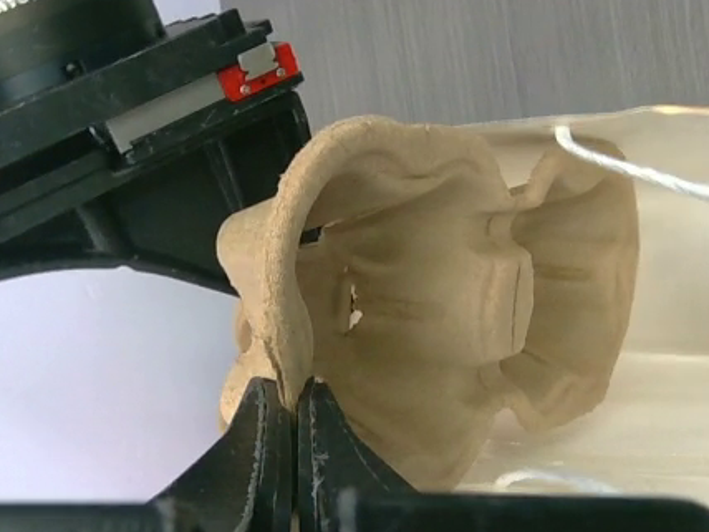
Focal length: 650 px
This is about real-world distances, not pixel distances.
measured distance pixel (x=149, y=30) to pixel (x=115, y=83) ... 24 mm
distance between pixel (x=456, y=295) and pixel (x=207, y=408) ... 640 mm
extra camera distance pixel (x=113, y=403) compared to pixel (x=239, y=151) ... 523 mm
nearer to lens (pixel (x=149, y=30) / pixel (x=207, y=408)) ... pixel (x=149, y=30)
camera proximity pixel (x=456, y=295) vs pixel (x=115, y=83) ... pixel (x=115, y=83)
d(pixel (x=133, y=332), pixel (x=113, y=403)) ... 83 mm
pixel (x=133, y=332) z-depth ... 725 mm
